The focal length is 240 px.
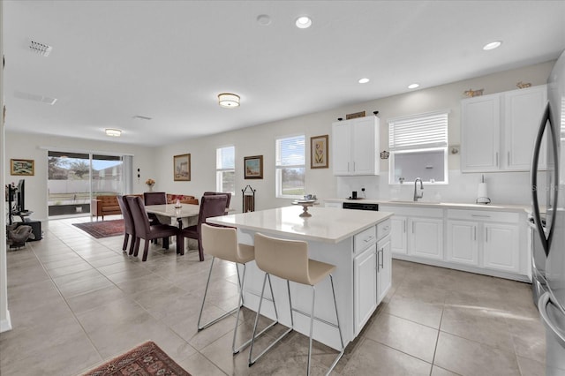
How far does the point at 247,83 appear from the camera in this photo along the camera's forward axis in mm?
3711

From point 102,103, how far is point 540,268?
6216 mm

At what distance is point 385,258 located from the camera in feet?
7.59

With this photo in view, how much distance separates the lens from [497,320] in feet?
6.97

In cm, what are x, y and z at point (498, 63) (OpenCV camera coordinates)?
(277, -159, 313)

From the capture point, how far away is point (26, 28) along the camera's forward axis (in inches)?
92.7

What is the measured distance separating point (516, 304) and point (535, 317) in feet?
0.77

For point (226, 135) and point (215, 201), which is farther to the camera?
point (226, 135)

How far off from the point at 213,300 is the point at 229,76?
291cm

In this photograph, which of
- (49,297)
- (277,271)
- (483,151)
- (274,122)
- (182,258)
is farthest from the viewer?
(274,122)

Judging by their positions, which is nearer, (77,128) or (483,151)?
(483,151)

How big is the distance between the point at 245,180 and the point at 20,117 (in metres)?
5.20

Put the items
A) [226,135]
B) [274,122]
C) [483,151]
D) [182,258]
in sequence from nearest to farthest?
[483,151], [182,258], [274,122], [226,135]

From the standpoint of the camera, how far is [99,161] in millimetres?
8789

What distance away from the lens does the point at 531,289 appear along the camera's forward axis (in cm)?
262

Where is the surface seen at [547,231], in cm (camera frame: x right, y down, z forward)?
(122, 20, 113)

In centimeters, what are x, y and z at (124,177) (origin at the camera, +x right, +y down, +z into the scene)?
(-608, -39, 941)

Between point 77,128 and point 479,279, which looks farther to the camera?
point 77,128

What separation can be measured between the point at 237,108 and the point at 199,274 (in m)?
3.25

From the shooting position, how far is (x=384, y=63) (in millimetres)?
3109

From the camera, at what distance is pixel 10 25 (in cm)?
230

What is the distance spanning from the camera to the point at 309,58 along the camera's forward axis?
9.76 feet

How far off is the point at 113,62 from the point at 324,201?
3788 mm
